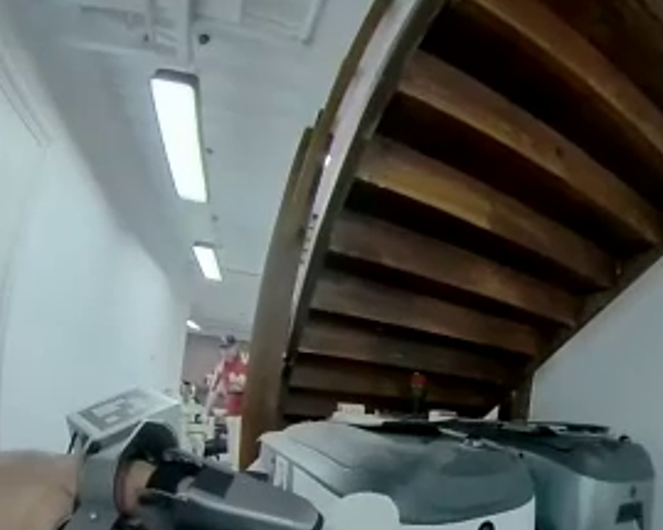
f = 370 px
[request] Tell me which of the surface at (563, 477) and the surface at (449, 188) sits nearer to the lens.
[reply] The surface at (563, 477).
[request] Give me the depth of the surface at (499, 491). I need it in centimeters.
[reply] About 56.7 cm.
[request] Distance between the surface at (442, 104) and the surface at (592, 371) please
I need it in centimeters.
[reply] About 126.2 cm.
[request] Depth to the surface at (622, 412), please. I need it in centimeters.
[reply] About 110.5 cm.
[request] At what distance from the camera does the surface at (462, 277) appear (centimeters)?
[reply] About 142.4 cm.
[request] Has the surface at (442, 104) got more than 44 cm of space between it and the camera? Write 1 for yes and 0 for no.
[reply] 1
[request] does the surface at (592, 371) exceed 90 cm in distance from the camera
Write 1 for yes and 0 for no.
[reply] 1
